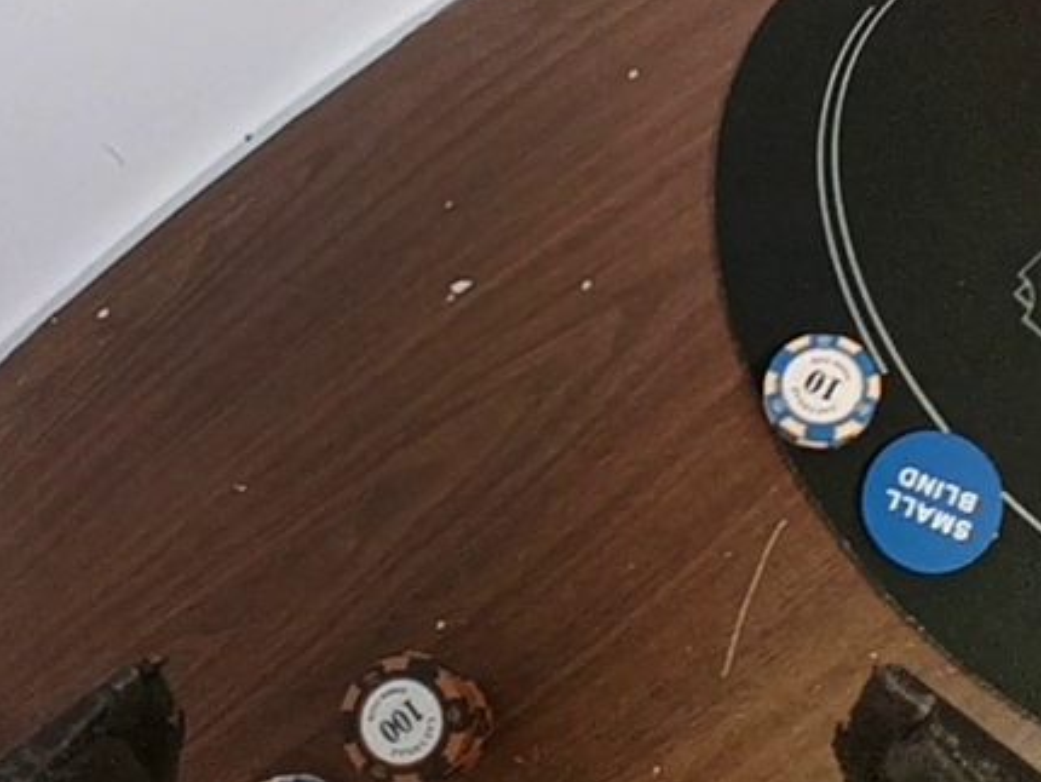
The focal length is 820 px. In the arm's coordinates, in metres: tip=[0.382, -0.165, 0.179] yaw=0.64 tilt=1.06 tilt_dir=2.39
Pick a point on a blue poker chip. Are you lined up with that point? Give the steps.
Blue poker chip: at (821, 381)
Where the gripper would land if lowered vertically: (672, 765)
Offset right in the picture ≈ 0.063 m
Offset up in the picture ≈ 0.120 m
Picture right, in the arm's axes = (cos(yaw), sin(yaw)) = (cos(0.64), sin(0.64)) = (0.802, 0.597)
Picture up, in the arm's axes = (-sin(yaw), cos(yaw)) = (-0.597, 0.802)
Move = offset right * picture right + offset up * picture up = 0.063 * (0.802, 0.597) + 0.120 * (-0.597, 0.802) = (-0.021, 0.134) m
Goal = tip + move = (0.382, -0.165) + (-0.021, 0.134) = (0.361, -0.031) m
Length of the move = sqrt((-0.021)^2 + 0.134^2) = 0.136 m
Lined up (within 0.02 m)? 0.136 >= 0.02, so no
